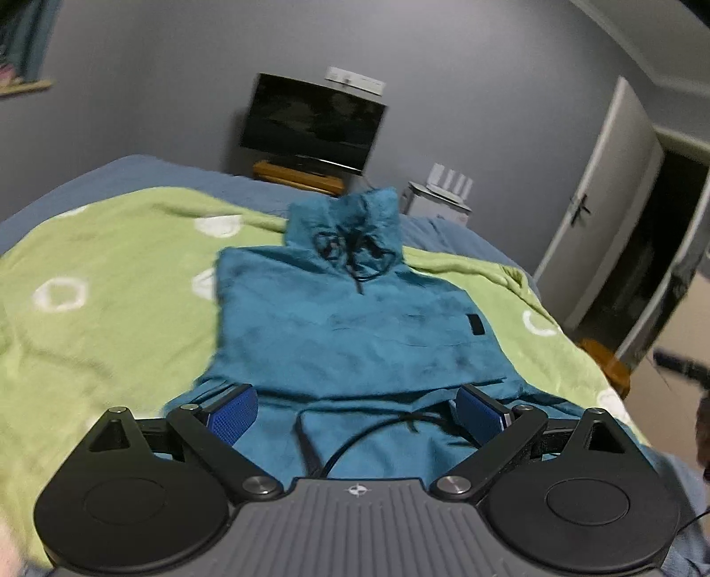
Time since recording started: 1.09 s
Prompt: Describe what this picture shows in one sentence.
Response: A teal hooded garment lies spread out on a bed with a light green blanket, with a black and grey gripper in the foreground and a television and an open door in the background.

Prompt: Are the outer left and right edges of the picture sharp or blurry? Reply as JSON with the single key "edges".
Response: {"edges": "blurry"}

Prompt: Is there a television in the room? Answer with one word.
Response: Yes

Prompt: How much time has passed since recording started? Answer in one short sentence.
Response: 1.09 seconds have passed since recording started.

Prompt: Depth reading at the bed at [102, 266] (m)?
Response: 0.470 m

